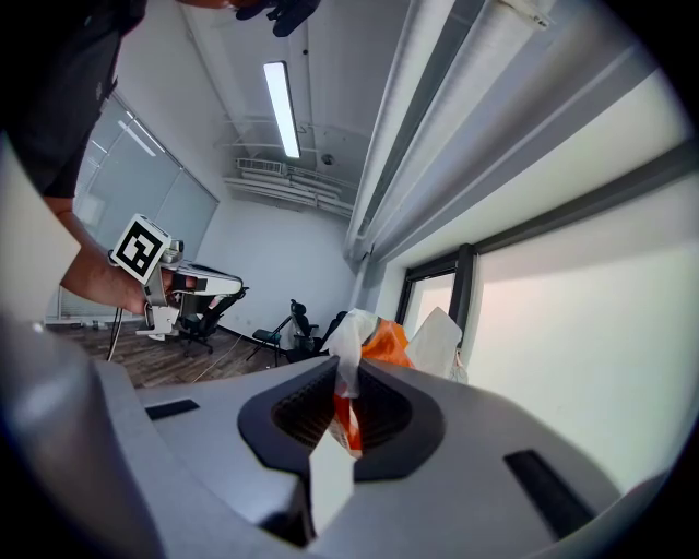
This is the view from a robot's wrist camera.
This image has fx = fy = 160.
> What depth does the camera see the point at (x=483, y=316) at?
around 79.5 cm
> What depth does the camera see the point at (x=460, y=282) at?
around 94.7 cm
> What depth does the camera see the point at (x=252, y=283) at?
around 277.1 cm
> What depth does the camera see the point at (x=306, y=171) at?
around 254.6 cm
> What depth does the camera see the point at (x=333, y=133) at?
around 179.9 cm
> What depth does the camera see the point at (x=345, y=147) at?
around 201.5 cm
